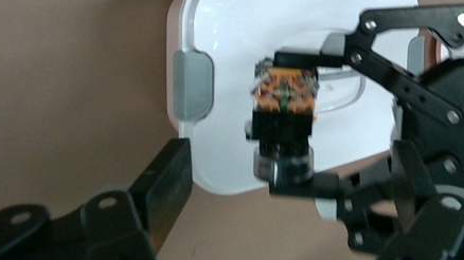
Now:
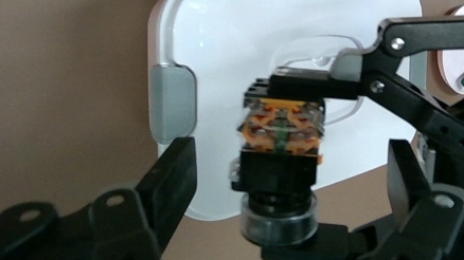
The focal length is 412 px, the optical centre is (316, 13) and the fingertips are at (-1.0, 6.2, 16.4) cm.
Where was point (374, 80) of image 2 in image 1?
[355, 54]
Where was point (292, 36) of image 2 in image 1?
[299, 29]
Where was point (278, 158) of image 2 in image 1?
[282, 116]
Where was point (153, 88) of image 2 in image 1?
[173, 73]
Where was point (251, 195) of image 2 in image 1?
[261, 144]
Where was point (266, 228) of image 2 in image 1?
[273, 169]
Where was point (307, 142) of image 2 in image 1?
[304, 103]
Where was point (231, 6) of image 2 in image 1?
[245, 0]
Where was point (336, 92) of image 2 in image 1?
[325, 63]
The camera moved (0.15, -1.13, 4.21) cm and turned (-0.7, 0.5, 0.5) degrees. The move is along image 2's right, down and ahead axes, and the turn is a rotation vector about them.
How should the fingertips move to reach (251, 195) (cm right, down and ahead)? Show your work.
In image 1: (261, 144)
Lens distortion: small
Corrected for the turn = (261, 144) rotated by (0.7, -0.5, -0.5) degrees = (259, 139)
Parallax in y = 139 - 195 = -56 px
Pixels from centre = 139 - 13 = 126 px
Depth = (focal length * move down - pixels from centre * move ahead) / parallax = (412 * (-1.13) - 126 * 4.21) / (-56) = (-465.56 - 530.46) / (-56) = -996.02 / (-56) = 17.8 cm
Right of the camera = (x - centre x) * depth / focal length = (251 - 316) * 17.8 / 412 = -2.8 cm
Down from the camera = (y - centre y) * depth / focal length = (195 - 13) * 17.8 / 412 = 7.9 cm
From the fingertips = (right, down, depth) - fingertips = (-2.8, 7.9, 17.8) - (-1.0, 6.2, 16.4) = (-1.8, 1.7, 1.4) cm
Would the fingertips close on that exact spot? maybe
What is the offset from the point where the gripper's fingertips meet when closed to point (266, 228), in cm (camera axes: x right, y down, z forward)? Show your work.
In image 1: (273, 169)
Lens distortion: small
Corrected for the turn = (273, 169) rotated by (0.7, -0.5, -0.5) degrees = (271, 164)
Parallax in y = 164 - 228 = -64 px
Pixels from centre = 164 - 13 = 151 px
Depth = (focal length * move down - pixels from centre * move ahead) / parallax = (412 * (-1.13) - 151 * 4.21) / (-64) = (-465.56 - 635.71) / (-64) = -1101.27 / (-64) = 17.2 cm
Right of the camera = (x - centre x) * depth / focal length = (266 - 316) * 17.2 / 412 = -2.1 cm
Down from the camera = (y - centre y) * depth / focal length = (228 - 13) * 17.2 / 412 = 9.0 cm
From the fingertips = (right, down, depth) - fingertips = (-2.1, 9.0, 17.2) - (-1.0, 6.2, 16.4) = (-1.1, 2.8, 0.8) cm
Would the fingertips close on that exact spot? no
